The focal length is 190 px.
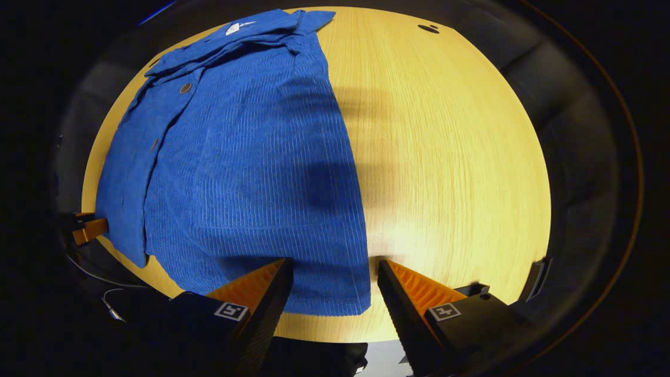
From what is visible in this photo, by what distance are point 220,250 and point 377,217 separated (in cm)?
13.4

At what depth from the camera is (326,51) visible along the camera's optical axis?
0.205 meters

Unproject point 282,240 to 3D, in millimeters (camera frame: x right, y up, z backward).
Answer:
(-39, -45, -136)

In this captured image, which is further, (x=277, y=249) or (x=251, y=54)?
(x=251, y=54)

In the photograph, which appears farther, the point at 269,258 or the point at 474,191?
the point at 474,191

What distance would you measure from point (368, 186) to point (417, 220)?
54mm

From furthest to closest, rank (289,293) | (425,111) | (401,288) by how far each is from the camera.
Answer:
(425,111) > (289,293) > (401,288)

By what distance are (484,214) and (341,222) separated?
0.490 feet

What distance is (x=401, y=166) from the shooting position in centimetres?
16.0

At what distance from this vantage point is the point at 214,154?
14.7 centimetres

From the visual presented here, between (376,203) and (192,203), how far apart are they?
0.161 metres

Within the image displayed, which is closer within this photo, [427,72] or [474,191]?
[474,191]

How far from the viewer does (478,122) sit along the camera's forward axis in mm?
179

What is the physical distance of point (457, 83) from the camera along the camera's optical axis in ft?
0.645

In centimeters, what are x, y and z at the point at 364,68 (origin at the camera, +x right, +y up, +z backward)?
(3.8, 17.2, -19.5)

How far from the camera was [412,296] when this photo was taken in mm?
88

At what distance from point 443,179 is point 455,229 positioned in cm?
5.4

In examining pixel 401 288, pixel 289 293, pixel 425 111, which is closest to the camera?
pixel 401 288

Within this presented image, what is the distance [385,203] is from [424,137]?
0.289ft

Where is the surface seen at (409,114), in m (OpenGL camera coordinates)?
(0.079, 0.089, -0.176)

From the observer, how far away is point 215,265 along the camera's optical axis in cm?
12.6

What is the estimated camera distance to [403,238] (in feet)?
0.475

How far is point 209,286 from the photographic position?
121 mm
